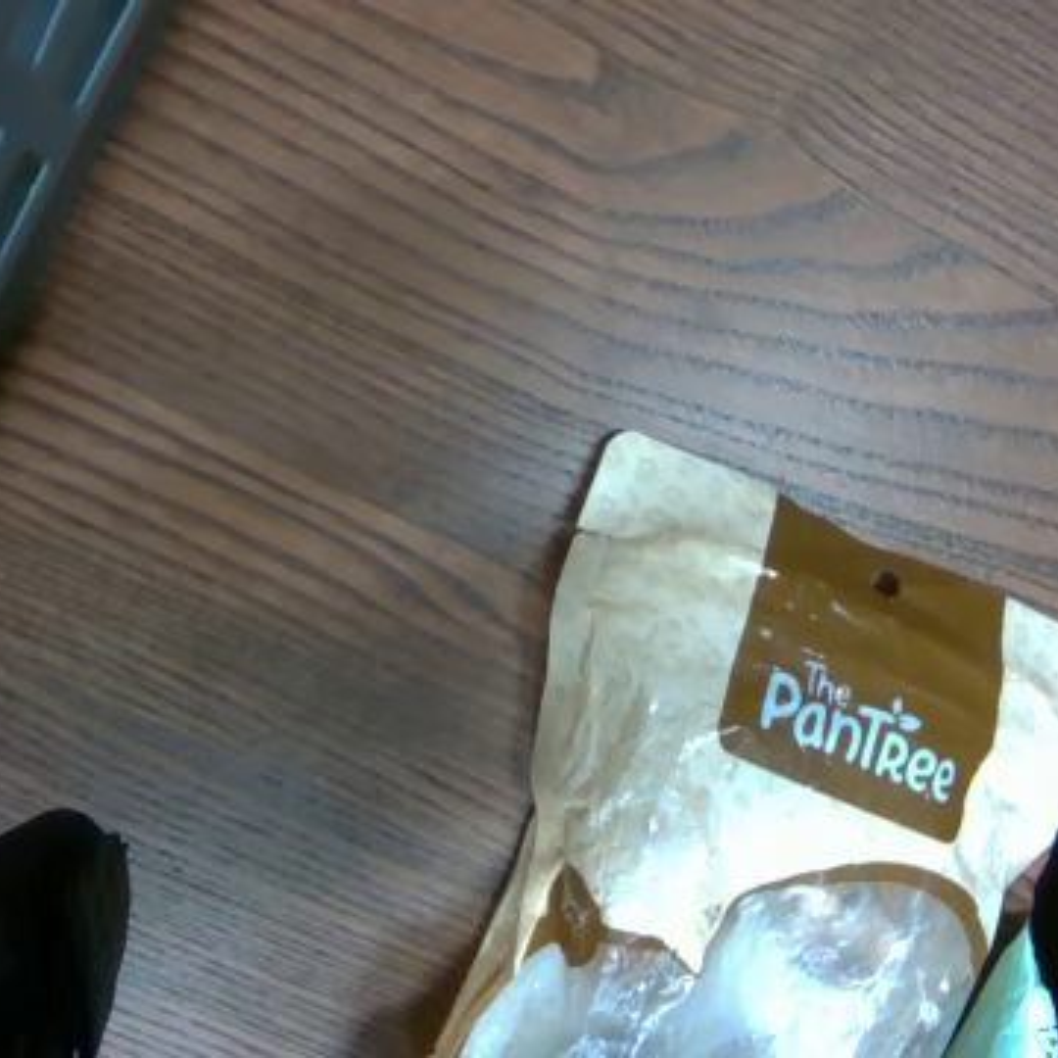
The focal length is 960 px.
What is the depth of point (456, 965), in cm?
24.3
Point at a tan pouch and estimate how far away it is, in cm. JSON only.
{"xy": [830, 724], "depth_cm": 21.6}
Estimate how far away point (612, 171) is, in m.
0.23
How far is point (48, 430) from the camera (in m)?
0.22
